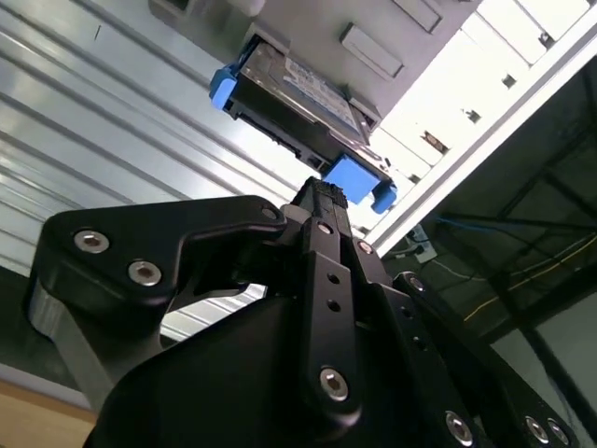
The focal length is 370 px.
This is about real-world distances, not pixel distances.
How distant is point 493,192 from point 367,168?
1.27m

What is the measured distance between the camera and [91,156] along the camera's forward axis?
0.37 m

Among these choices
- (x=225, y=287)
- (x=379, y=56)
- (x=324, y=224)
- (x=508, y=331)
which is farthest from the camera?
(x=508, y=331)

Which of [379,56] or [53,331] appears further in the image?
[379,56]

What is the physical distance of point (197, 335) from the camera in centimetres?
7.1

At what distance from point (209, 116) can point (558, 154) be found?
1.30m

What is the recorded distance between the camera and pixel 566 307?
1.53 metres

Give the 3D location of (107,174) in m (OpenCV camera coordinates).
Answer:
(-0.197, -0.050, 0.384)

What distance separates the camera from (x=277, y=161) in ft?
1.23

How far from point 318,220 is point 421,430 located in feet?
0.24

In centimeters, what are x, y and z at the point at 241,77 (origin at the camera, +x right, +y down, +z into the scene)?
(-2.7, -7.1, 18.0)

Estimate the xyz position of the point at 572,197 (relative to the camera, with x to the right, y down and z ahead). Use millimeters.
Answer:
(945, -85, 1256)

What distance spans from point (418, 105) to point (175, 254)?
32.0 centimetres

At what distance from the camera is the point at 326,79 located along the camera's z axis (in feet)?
1.05

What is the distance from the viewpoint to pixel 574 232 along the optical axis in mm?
1377

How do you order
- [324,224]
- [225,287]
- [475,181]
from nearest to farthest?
1. [225,287]
2. [324,224]
3. [475,181]

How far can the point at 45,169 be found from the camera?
0.38 m

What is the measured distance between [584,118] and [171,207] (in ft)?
4.78

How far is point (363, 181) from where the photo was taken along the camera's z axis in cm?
20.8

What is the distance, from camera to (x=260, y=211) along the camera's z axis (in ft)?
0.36

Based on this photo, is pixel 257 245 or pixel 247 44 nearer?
pixel 257 245

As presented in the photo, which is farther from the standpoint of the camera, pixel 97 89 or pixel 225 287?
pixel 97 89

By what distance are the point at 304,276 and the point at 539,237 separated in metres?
1.59
